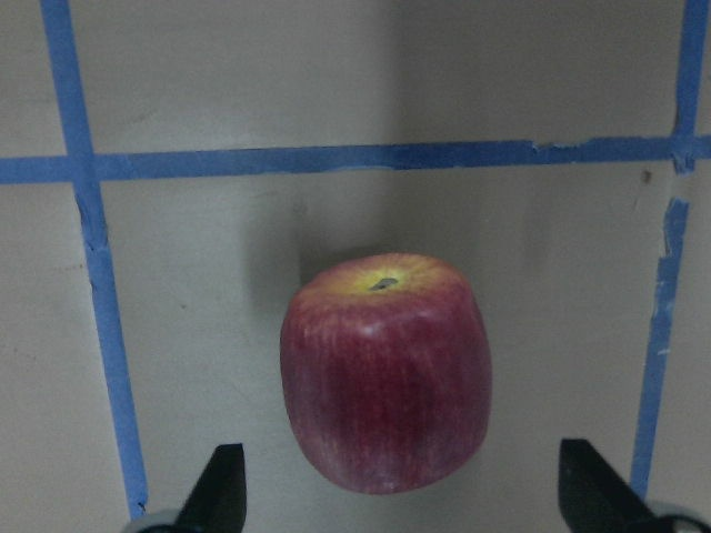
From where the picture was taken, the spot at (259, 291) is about 0.212 metres away.
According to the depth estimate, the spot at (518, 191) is 0.208 metres from the camera.
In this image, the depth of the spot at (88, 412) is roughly 0.222 metres.
